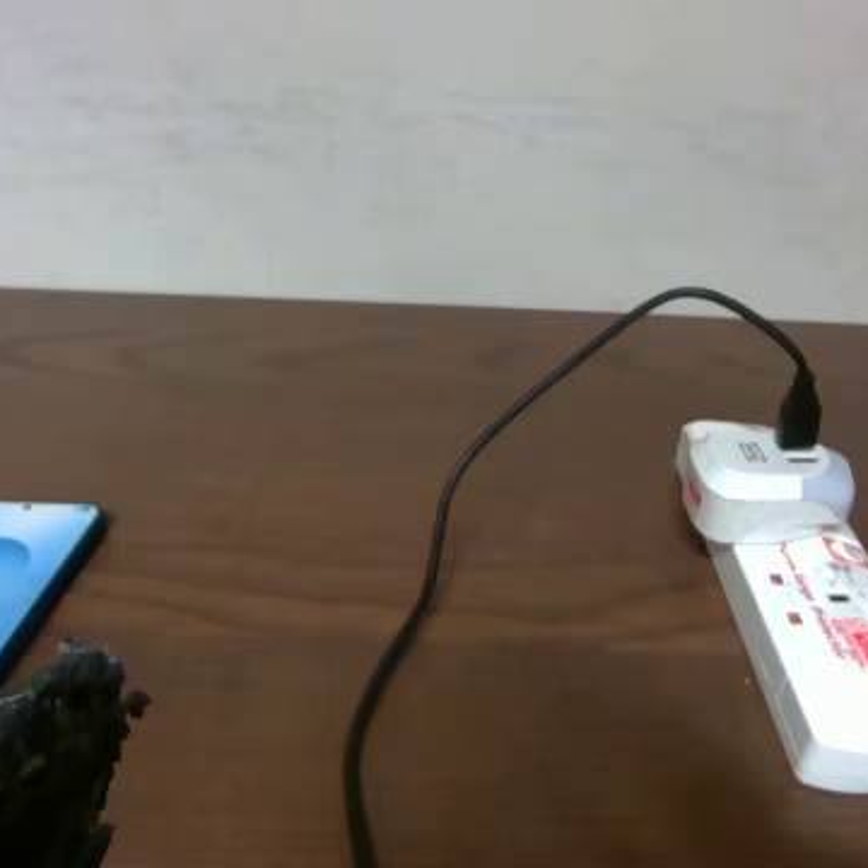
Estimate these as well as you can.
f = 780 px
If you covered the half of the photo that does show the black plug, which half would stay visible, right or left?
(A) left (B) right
A
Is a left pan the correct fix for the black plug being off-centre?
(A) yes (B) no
B
